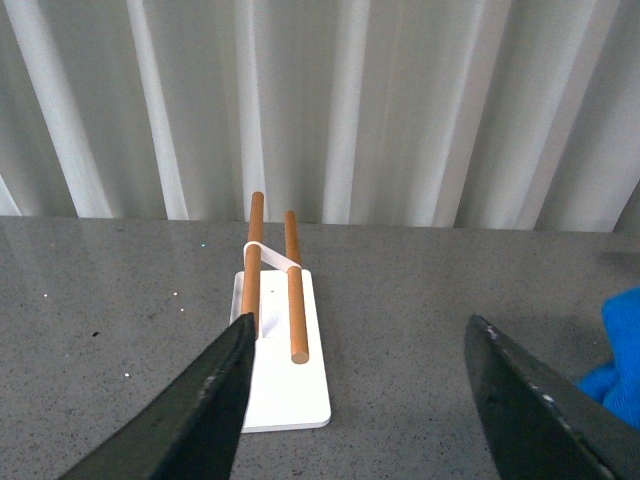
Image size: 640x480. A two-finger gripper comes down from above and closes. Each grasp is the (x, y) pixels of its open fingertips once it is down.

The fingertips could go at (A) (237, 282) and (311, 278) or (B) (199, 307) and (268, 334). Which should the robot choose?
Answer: A

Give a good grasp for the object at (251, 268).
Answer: [[231, 280], [317, 278]]

